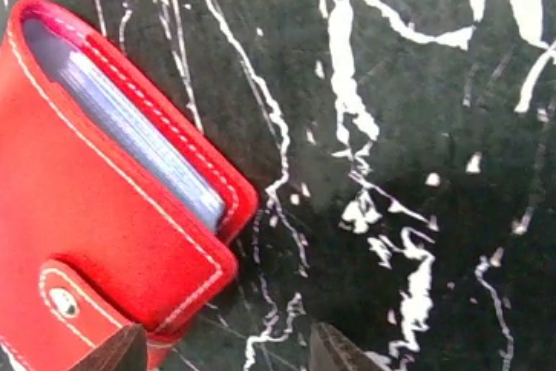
**Question:** Tell me how far the end effector's fingertips are from the card holder near (77,241).
[A] 6.8 centimeters [B] 4.6 centimeters
**Answer:** B

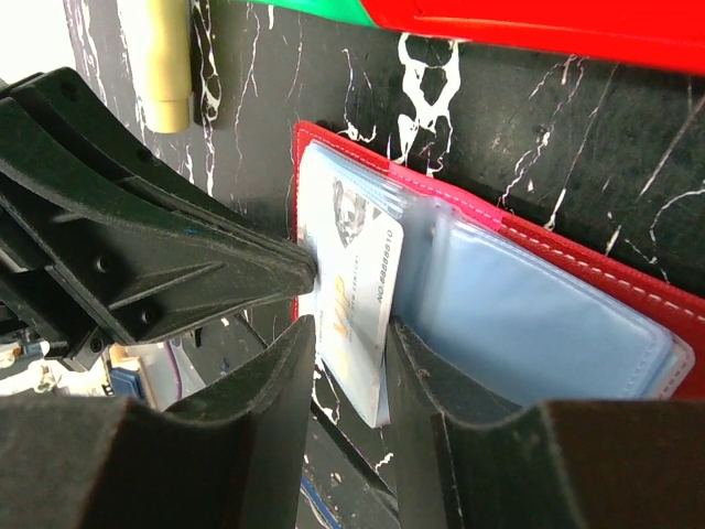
**Question:** Tell me how far the end effector's fingertips are from the white credit card near (354,239).
[A] 6.3 centimeters [B] 3.0 centimeters [C] 13.5 centimeters
**Answer:** B

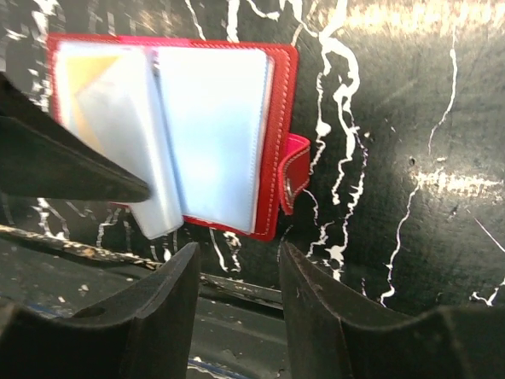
**Question:** Tell me how far the end effector's fingertips are from the card holder near (239,164).
[A] 5.3 centimeters [B] 10.1 centimeters
**Answer:** A

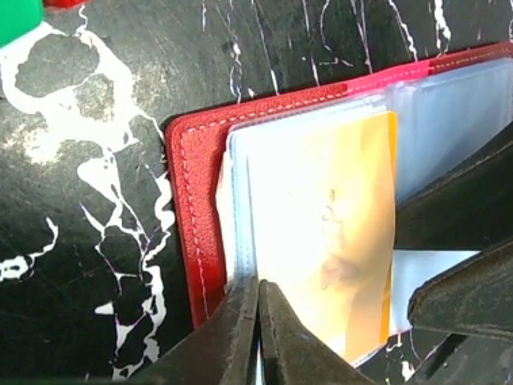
**Question:** Tell me how far the end effector's fingertips are from the red card holder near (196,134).
[A] 4.7 centimeters [B] 3.4 centimeters
**Answer:** A

